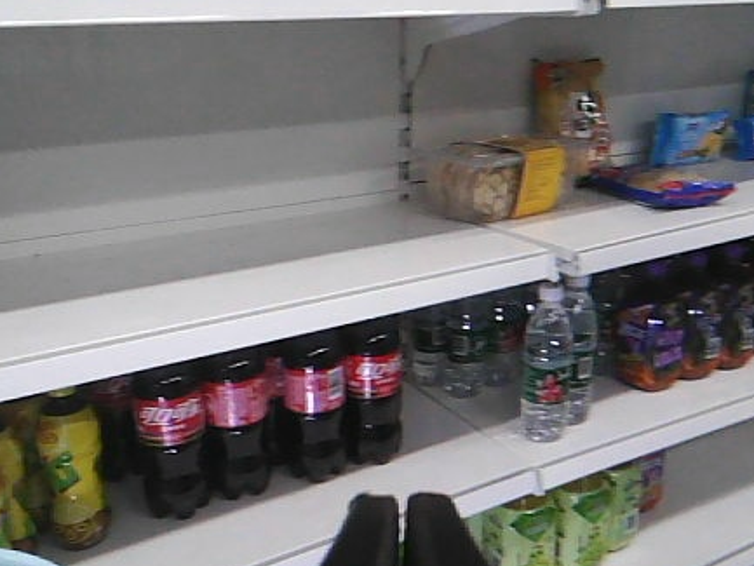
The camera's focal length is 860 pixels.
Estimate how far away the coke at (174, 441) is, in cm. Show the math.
Real size: about 6.7 cm
Edges: (140, 446), (200, 438)
Size in the image = sqrt((200 - 140)^2 + (446 - 438)^2) = 61 px
Distance = focal length * real size / size in the image = 860 * 6.7 / 61 = 94.5 cm
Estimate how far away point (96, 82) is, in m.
1.02
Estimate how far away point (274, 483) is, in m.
1.10
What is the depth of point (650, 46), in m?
1.44
